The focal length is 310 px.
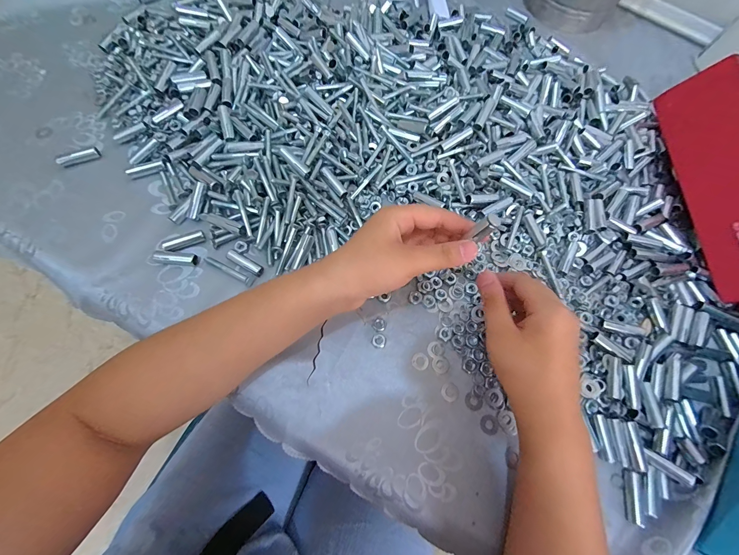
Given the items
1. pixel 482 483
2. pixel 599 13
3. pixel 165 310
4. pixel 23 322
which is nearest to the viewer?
pixel 482 483

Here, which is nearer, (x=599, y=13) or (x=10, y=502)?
(x=10, y=502)

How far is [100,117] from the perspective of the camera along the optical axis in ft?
1.235

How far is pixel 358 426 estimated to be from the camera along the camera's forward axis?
0.278 metres

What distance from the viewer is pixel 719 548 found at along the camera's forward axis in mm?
246

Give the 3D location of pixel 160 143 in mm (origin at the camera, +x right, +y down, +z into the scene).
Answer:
(-241, -154, 359)

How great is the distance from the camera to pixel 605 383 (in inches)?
11.62

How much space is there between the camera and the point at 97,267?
310 millimetres

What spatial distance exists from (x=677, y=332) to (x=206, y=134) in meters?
0.556

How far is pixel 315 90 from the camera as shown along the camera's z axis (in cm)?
37.2

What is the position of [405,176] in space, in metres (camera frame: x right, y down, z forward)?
(0.043, -0.118, 0.366)

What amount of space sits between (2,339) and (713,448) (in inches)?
61.49

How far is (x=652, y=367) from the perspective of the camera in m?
0.303

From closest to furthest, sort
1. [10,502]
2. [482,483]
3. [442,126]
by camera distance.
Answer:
[10,502] → [482,483] → [442,126]

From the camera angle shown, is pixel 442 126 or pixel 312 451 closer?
pixel 312 451

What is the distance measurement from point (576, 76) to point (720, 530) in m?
0.521

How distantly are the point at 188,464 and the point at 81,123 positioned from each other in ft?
1.451

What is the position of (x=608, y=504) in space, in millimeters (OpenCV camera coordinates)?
(210, 199, 273)

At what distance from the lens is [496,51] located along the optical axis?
0.440 meters

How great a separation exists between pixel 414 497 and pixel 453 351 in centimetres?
12.9

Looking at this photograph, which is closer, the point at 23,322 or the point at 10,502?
the point at 10,502

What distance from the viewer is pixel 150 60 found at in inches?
15.39

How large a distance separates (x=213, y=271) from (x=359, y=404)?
0.641 ft
